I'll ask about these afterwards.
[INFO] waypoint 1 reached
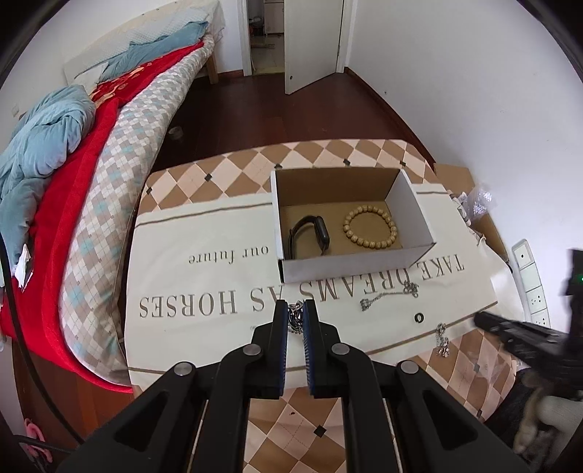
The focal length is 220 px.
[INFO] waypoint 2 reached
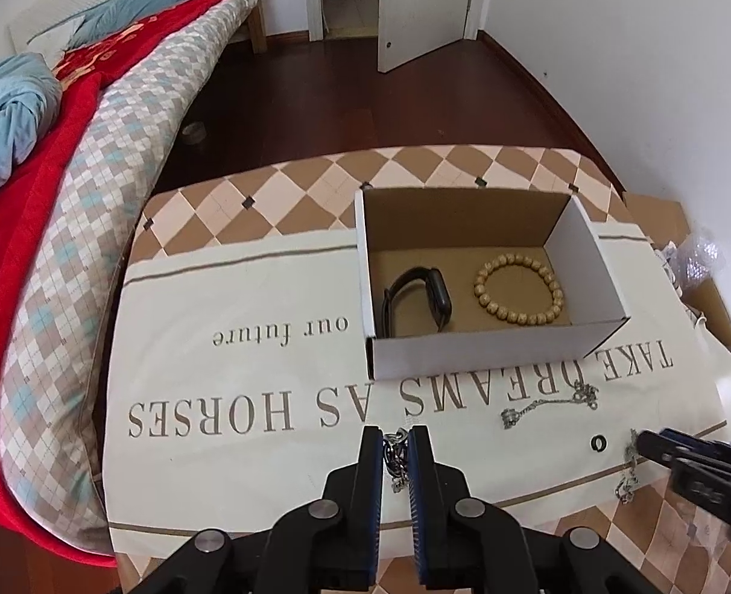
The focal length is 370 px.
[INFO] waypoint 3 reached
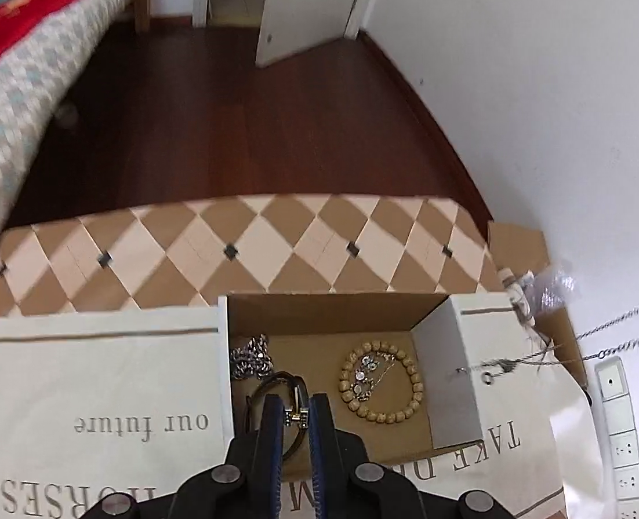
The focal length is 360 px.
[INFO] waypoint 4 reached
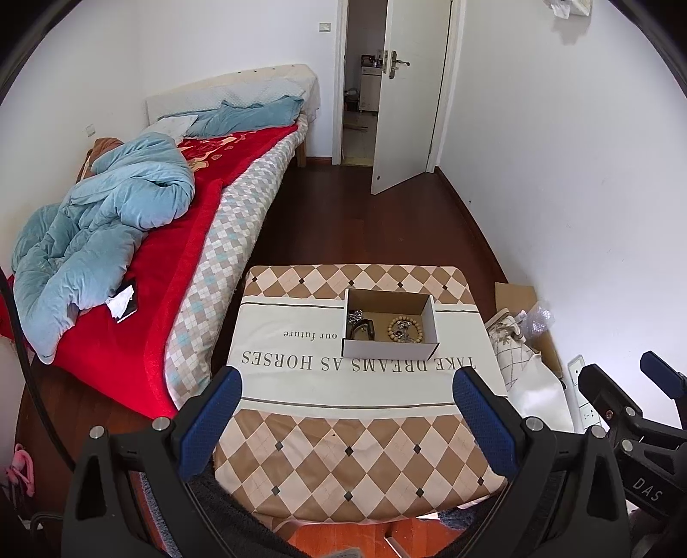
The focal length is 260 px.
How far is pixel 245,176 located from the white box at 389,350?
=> approx. 0.909 m
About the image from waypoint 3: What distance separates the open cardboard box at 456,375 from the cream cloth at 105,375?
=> approx. 0.280 m
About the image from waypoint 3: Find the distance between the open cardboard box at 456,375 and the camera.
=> approx. 0.255 m
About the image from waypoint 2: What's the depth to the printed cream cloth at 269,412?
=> approx. 0.250 m
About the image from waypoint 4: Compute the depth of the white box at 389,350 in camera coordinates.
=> approx. 0.480 m
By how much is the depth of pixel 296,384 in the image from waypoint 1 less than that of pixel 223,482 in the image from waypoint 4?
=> 0.111 m
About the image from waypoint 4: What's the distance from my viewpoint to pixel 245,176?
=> approx. 0.963 m
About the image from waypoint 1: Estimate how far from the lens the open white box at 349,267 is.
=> approx. 0.245 m
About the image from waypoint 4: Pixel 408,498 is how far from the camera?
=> approx. 0.332 m
